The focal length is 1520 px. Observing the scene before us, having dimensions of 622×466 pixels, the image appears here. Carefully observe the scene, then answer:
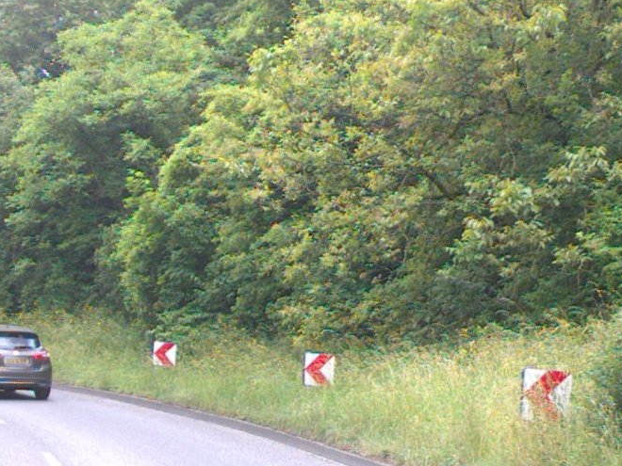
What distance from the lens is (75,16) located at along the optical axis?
5587 cm

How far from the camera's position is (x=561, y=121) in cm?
2704

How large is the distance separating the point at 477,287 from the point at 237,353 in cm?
905

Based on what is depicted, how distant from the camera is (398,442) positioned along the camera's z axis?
18.1 meters

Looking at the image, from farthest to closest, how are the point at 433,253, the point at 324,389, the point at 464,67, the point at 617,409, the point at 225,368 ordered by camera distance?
the point at 225,368 > the point at 433,253 > the point at 464,67 > the point at 324,389 > the point at 617,409

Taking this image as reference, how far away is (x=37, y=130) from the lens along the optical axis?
45.5 m

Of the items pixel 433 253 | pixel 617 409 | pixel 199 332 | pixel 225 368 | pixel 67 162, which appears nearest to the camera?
pixel 617 409

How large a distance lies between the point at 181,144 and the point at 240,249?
5454mm

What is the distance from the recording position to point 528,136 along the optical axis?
25.3 meters

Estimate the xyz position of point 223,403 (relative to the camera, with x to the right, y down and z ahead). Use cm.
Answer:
(-156, 293, 2744)

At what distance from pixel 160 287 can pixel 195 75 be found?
303 inches

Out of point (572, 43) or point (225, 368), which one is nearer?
point (572, 43)

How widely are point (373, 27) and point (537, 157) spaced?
665 centimetres

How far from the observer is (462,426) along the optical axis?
51.1 ft

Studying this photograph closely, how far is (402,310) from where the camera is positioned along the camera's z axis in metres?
30.8

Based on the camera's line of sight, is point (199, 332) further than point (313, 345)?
Yes

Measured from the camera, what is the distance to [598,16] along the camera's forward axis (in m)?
25.1

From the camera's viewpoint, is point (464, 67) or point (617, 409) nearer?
point (617, 409)

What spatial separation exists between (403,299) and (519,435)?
1566 centimetres

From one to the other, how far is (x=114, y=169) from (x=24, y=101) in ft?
19.5

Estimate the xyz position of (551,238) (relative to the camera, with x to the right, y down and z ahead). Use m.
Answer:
(3.72, 0.08, 23.38)

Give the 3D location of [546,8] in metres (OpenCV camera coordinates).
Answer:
(4.15, -3.76, 26.91)

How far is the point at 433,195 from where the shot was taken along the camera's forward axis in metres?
30.6
